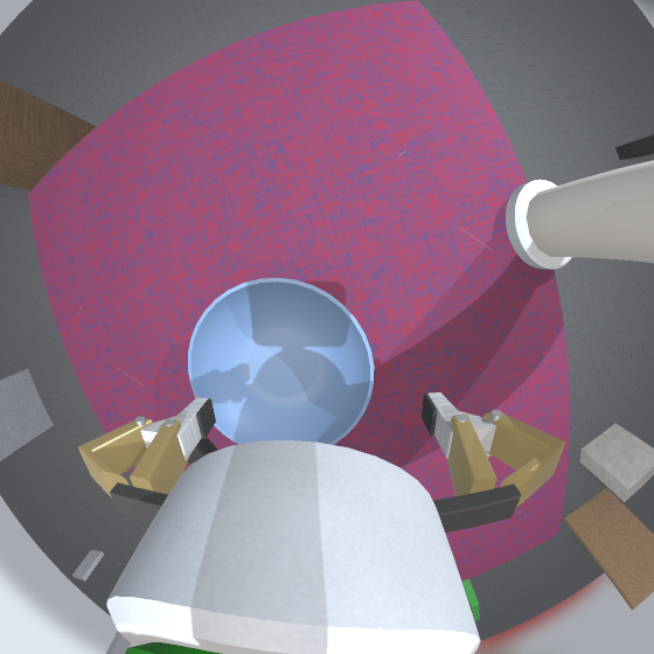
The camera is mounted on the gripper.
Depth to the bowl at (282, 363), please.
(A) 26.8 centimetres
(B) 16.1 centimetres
A
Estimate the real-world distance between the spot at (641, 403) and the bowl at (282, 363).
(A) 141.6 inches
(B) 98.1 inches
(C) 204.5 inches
B
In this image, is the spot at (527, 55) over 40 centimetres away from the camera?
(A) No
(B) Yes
B
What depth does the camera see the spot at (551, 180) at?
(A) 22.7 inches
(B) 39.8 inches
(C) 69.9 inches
B
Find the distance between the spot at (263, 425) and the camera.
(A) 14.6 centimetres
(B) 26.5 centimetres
B
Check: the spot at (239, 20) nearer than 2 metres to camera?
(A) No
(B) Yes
B
